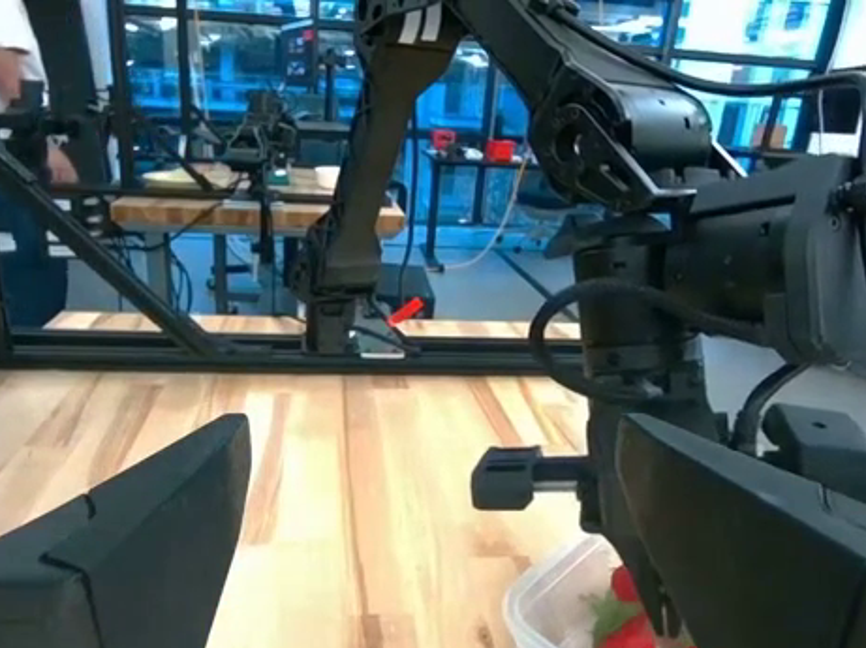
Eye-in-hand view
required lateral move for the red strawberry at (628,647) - right
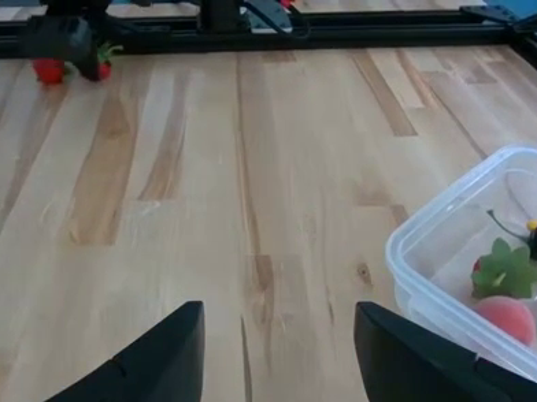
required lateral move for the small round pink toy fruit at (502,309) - right
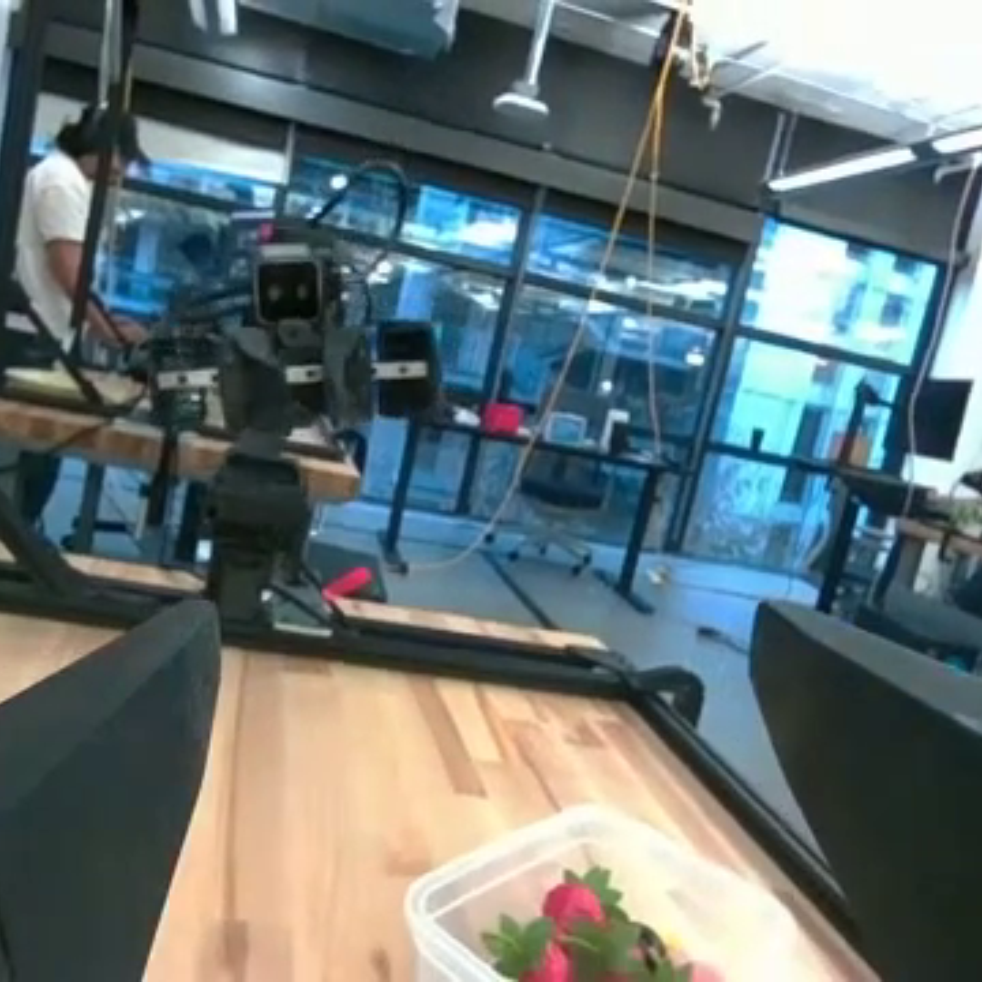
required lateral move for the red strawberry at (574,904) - right
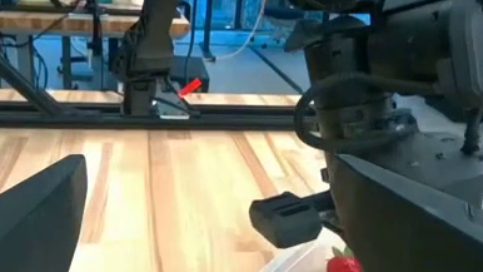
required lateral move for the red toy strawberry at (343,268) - right
